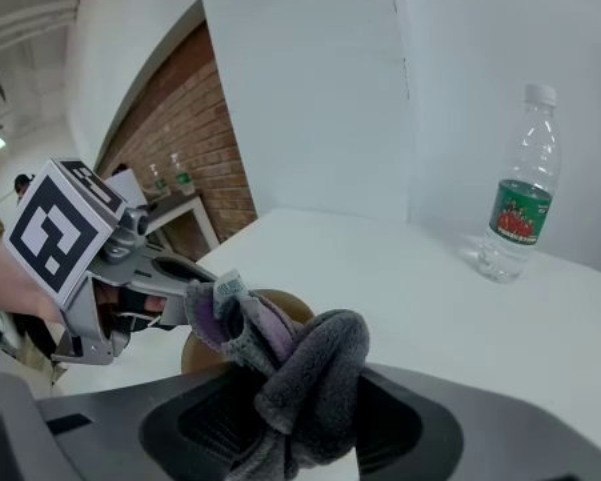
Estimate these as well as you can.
How far is the bunched grey cloth at (x=313, y=379) from me, looking through this camera? 75 millimetres
Which is the more distant of the spot at pixel (x=263, y=139) and the spot at pixel (x=448, y=216)? The spot at pixel (x=263, y=139)
distance from camera to the spot at pixel (x=355, y=276)? 255 millimetres
For this image, determine the depth of the spot at pixel (x=415, y=365). 144 millimetres
